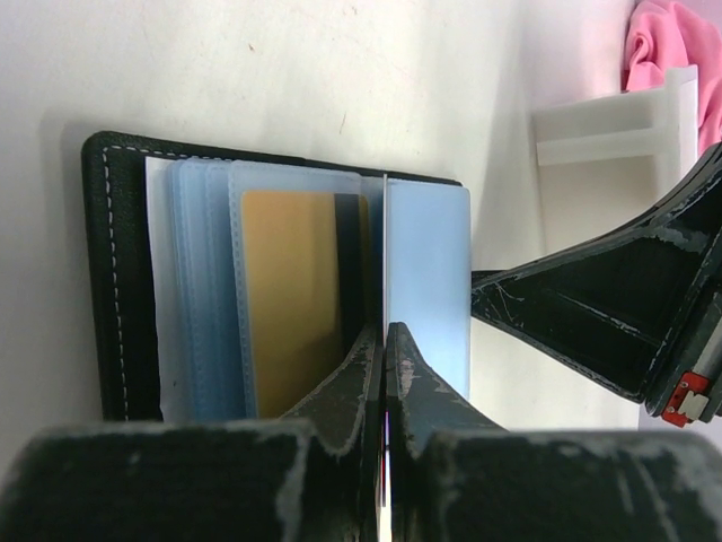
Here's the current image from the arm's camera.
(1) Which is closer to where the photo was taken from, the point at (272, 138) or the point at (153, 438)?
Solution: point at (153, 438)
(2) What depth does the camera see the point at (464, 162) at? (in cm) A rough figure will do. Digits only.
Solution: 23
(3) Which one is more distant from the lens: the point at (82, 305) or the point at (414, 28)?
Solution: point at (414, 28)
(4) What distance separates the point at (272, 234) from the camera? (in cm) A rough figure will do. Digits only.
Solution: 12
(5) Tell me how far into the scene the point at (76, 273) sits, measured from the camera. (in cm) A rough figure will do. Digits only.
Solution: 10
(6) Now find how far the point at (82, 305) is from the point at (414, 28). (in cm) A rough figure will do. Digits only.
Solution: 16
